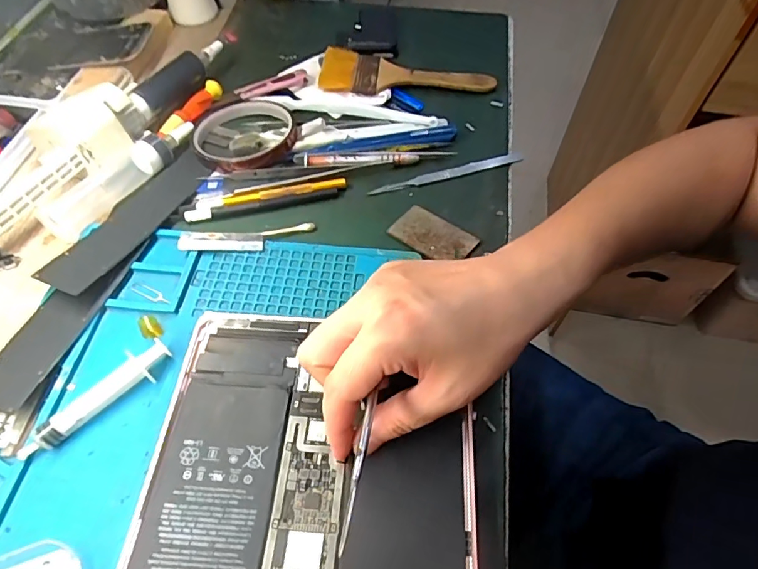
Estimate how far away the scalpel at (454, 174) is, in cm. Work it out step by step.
Edges: (369, 193), (521, 157)
Actual span across the view: about 12.7 cm
Apparent span = sqrt((521 - 369)^2 + (193 - 157)^2) = 156 px
Focal length: about 470 px
Distance from the camera = focal length * actual span / apparent span = 470 * 12.7 / 156 = 38.3 cm
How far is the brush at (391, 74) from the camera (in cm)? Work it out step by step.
Edges: (322, 61), (493, 91)
Actual span across the view: about 16.4 cm
Apparent span = sqrt((493 - 322)^2 + (91 - 61)^2) = 174 px
Distance from the camera = focal length * actual span / apparent span = 470 * 16.4 / 174 = 44.3 cm
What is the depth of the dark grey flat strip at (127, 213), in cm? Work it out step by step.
Edges: (54, 289), (202, 164)
Actual span across the view: about 14.2 cm
Apparent span = sqrt((202 - 54)^2 + (289 - 164)^2) = 194 px
Distance from the camera = focal length * actual span / apparent span = 470 * 14.2 / 194 = 34.4 cm
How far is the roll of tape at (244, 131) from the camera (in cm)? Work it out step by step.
Edges: (192, 143), (296, 128)
Actual span across the view: about 8.9 cm
Apparent span = sqrt((296 - 192)^2 + (143 - 128)^2) = 105 px
Distance from the camera = focal length * actual span / apparent span = 470 * 8.9 / 105 = 39.8 cm
